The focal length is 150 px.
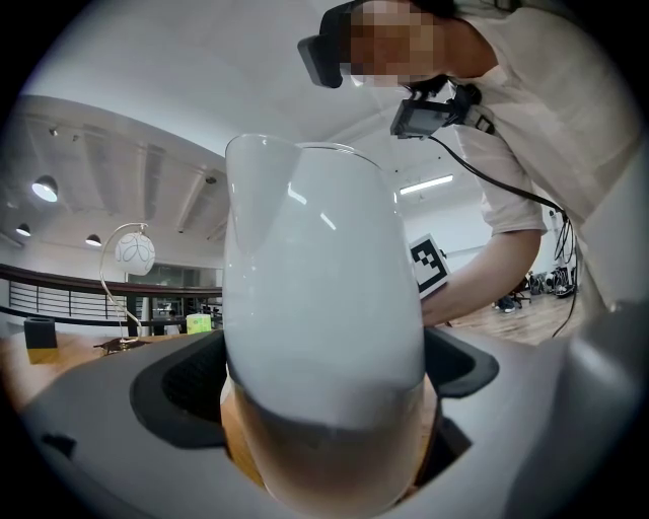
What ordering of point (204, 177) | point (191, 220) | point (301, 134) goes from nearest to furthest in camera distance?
point (301, 134) < point (204, 177) < point (191, 220)

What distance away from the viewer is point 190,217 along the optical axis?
4061 mm

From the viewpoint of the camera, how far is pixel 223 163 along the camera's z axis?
3.950 feet

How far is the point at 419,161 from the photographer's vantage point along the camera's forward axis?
2.913 m

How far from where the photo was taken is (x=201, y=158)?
1062 millimetres

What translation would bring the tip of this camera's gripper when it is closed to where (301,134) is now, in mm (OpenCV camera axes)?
(-469, -2381, 2255)

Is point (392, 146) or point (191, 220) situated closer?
point (392, 146)

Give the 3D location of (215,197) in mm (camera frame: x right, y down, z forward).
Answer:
(-3065, -1713, 3516)

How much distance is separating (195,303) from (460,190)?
10.098 metres

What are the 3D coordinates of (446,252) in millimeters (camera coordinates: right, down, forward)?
(3403, -172, 3681)

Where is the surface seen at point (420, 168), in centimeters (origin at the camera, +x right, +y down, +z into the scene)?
(228.4, -220.3, 306.4)

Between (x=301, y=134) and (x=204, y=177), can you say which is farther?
(x=204, y=177)

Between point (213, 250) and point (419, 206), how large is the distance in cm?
798.9

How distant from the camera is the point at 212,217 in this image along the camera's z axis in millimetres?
4383

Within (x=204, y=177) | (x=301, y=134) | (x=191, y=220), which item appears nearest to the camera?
(x=301, y=134)

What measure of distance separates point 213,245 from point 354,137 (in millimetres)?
6635

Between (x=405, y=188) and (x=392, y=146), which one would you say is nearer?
(x=392, y=146)

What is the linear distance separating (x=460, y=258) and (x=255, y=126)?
5.462 metres

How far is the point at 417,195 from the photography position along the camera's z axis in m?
3.742

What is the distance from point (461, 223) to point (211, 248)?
9.110 meters

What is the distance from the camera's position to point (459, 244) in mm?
3491

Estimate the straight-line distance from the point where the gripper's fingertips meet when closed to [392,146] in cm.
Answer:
369.9

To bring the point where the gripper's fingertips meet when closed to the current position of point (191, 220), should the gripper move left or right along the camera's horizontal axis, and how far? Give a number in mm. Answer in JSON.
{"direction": "left", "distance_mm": 4748}

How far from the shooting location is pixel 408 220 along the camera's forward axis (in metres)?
4.273

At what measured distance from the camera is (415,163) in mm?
2992

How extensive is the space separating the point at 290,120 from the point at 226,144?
1547mm
